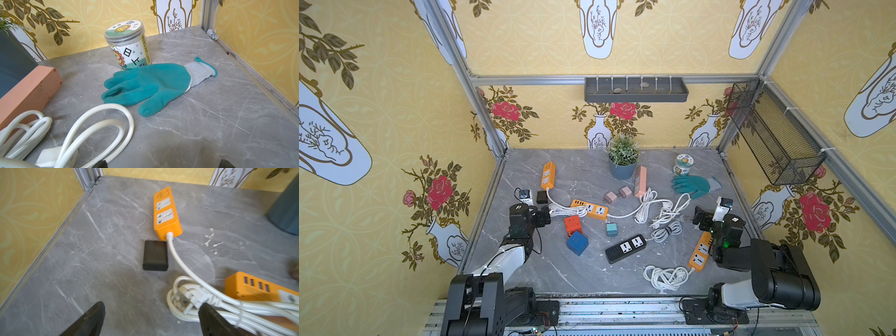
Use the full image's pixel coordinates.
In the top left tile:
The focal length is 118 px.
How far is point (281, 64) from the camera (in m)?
0.236
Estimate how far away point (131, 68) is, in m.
0.268
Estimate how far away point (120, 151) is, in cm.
17.2
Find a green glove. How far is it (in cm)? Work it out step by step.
Position in the image: (152, 84)
Edges: (103, 100), (216, 75)
Apparent size = sqrt((216 - 103)^2 + (100 - 75)^2) = 116 px
True size ≈ 22.5 cm
Distance = focal length * true size / apparent size = 118 * 22.5 / 116 = 22.9 cm
